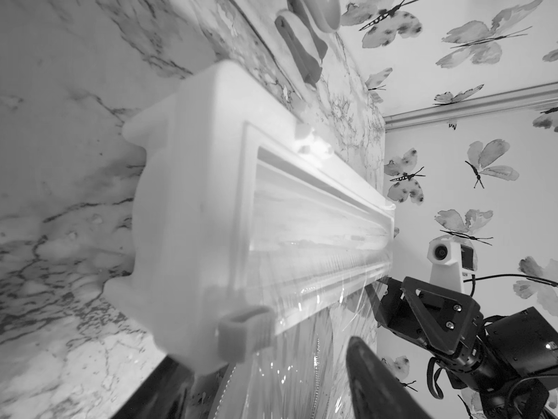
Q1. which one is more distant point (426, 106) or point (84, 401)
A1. Point (426, 106).

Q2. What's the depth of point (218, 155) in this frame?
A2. 0.068 m.

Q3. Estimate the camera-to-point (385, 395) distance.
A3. 0.064 m.

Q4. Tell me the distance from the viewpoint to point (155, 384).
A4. 0.066 m.

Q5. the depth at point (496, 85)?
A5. 0.561 m.

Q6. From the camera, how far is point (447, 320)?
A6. 0.258 m.

